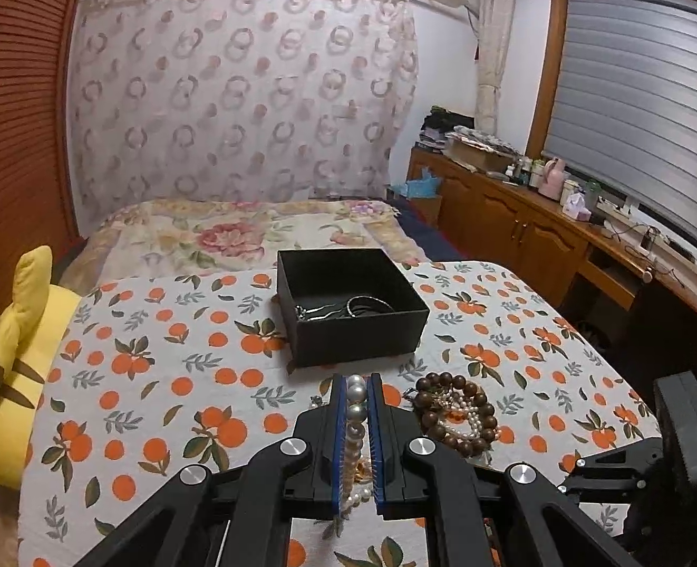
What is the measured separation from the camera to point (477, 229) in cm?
178.7

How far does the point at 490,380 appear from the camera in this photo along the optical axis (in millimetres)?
313

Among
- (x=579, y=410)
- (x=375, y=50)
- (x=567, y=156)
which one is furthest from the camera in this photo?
(x=375, y=50)

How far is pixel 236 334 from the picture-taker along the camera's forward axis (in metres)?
0.32

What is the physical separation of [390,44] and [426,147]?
0.83 metres

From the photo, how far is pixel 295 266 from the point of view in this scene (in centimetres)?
37.4

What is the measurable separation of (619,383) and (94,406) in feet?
2.04

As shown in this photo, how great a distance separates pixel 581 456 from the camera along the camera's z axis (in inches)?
8.89

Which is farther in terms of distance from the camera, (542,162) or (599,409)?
(542,162)

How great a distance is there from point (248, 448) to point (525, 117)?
234.7 cm

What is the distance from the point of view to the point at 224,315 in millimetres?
343

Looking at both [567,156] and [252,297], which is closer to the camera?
[252,297]

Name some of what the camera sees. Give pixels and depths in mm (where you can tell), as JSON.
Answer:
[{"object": "bed", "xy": [231, 234], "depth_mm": 1163}, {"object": "open black box", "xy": [352, 308]}, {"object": "yellow plush toy", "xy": [15, 366]}, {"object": "white pearl necklace", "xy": [356, 419]}]

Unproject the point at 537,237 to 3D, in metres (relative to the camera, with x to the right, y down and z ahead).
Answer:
(0.930, -0.238, 1.400)

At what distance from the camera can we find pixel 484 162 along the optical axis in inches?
67.12

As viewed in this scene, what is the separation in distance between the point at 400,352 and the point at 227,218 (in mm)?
1161

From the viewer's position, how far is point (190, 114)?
1.64 m

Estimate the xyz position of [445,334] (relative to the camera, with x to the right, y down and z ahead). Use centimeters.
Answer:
(11.5, 6.0, 37.0)
